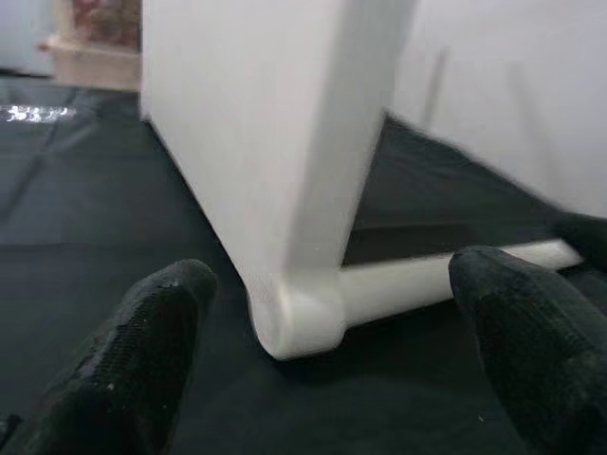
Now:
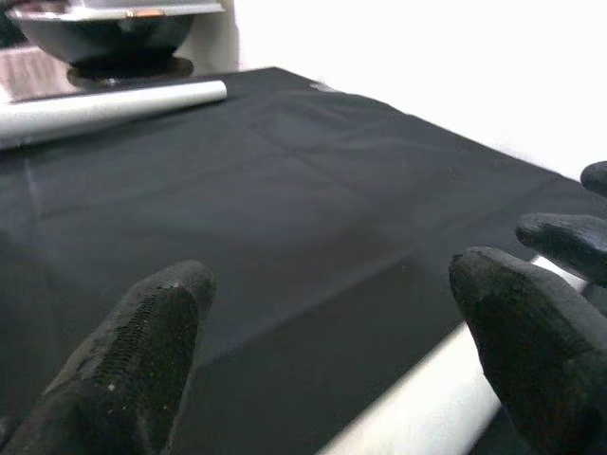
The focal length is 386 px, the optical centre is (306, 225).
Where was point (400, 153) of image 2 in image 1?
[445, 175]
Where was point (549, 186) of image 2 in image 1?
[543, 217]
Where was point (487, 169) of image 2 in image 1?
[504, 198]
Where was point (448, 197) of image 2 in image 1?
[471, 203]
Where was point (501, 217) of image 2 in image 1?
[503, 221]
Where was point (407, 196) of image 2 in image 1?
[444, 196]
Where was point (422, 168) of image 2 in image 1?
[458, 186]
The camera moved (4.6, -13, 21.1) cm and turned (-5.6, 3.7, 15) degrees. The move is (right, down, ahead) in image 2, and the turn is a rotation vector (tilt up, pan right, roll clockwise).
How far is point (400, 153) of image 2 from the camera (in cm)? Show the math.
Same point in image 1: (445, 175)
Lens distortion: small
With the camera's turn undone = (445, 175) rotated by (5.6, -3.7, -15) degrees = (398, 106)
Parallax in y = 106 - 153 = -47 px
Pixels from centre = 106 - 225 = -119 px
Depth = (focal length × move down - pixels from centre × move ahead) / parallax = (386 × (-13) - (-119) × 21.1) / (-47) = (-5018 - (-2510.9)) / (-47) = -2507.1 / (-47) = 53.3 cm
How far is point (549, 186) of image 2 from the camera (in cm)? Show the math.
Same point in image 1: (543, 217)
Lens distortion: small
With the camera's turn undone = (543, 217) rotated by (5.6, -3.7, -15) degrees = (499, 124)
Parallax in y = 124 - 186 = -62 px
Pixels from centre = 124 - 225 = -101 px
Depth = (focal length × move down - pixels from centre × move ahead) / parallax = (386 × (-13) - (-101) × 21.1) / (-62) = (-5018 - (-2131.1)) / (-62) = -2886.9 / (-62) = 46.6 cm
